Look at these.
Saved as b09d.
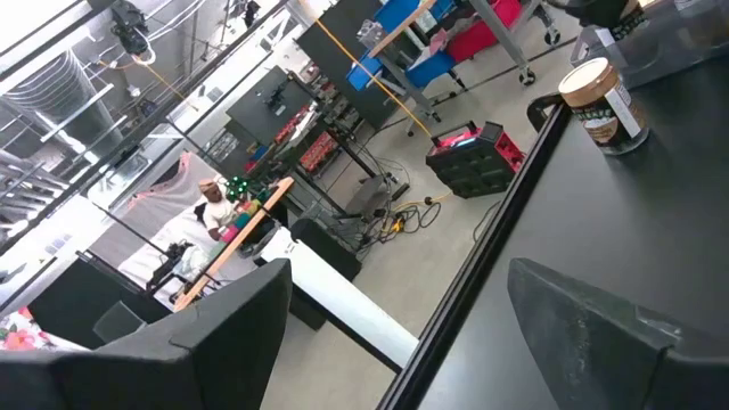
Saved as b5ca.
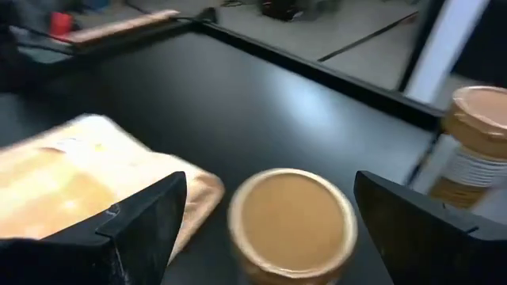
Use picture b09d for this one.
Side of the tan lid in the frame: right.
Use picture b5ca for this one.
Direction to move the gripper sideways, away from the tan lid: left.
